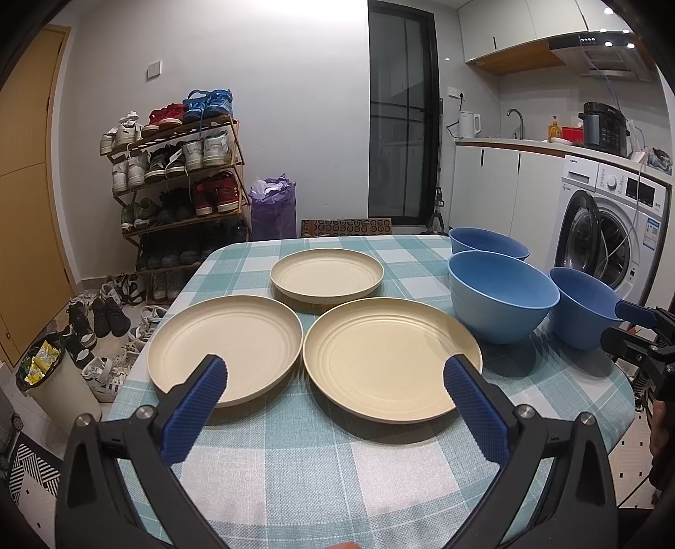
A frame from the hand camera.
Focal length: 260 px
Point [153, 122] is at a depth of thirty-one inches.
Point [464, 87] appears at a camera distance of sixty-three inches.
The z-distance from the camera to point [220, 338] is twelve inches.
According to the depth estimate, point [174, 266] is forty-two inches from the camera.
